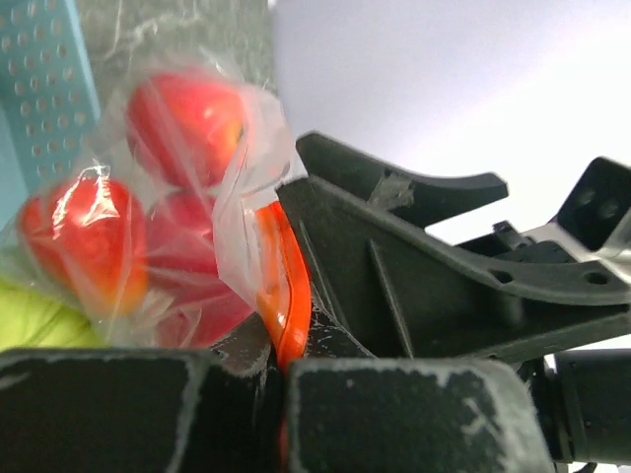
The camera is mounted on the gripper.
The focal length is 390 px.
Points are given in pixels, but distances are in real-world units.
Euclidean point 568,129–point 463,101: 178 millimetres
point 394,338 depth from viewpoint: 148 millimetres
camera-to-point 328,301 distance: 141 millimetres
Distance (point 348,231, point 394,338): 47 millimetres
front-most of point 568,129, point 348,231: point 348,231
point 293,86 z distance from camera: 810 millimetres
